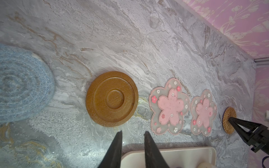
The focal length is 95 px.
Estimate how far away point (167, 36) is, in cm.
26.7
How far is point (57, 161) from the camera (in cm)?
16.8
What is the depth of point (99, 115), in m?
0.19
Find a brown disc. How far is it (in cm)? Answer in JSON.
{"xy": [112, 99], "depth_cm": 20.1}
